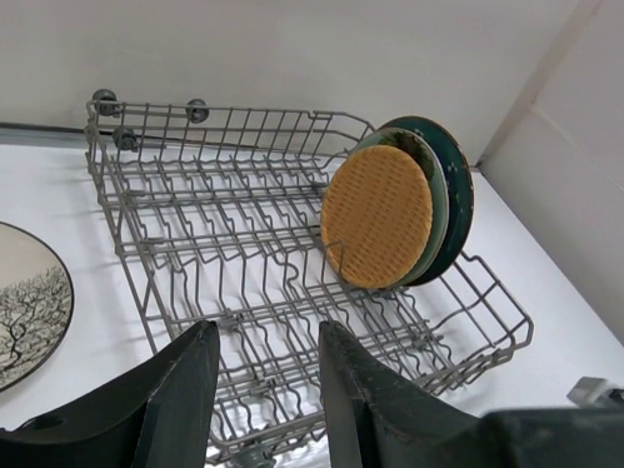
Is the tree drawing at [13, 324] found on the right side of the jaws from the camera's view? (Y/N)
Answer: N
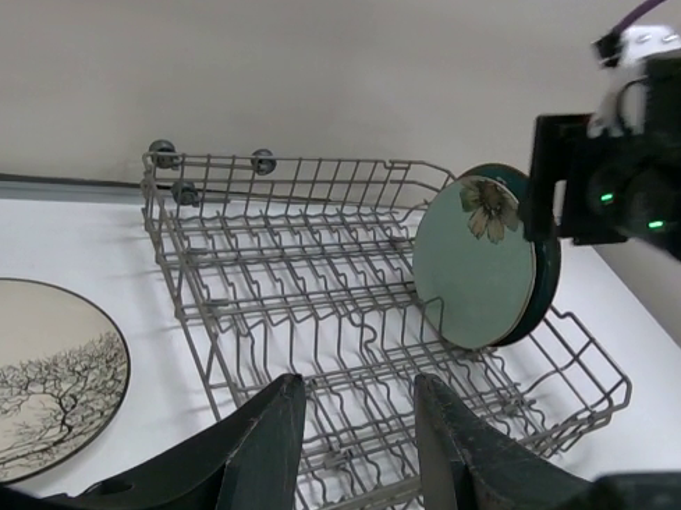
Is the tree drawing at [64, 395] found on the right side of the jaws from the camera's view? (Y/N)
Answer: N
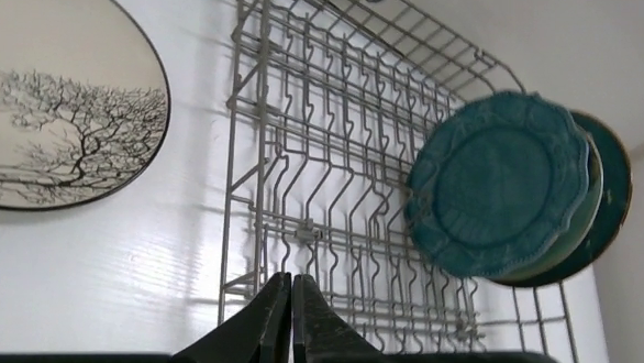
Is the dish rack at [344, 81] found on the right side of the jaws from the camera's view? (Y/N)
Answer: Y
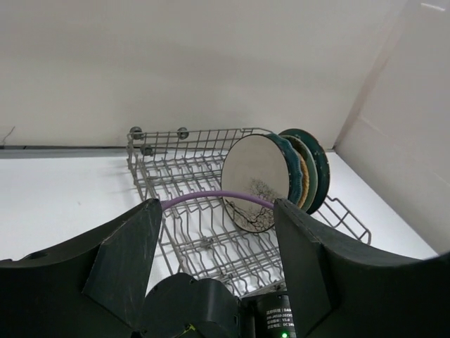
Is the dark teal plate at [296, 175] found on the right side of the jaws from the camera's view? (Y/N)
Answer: Y
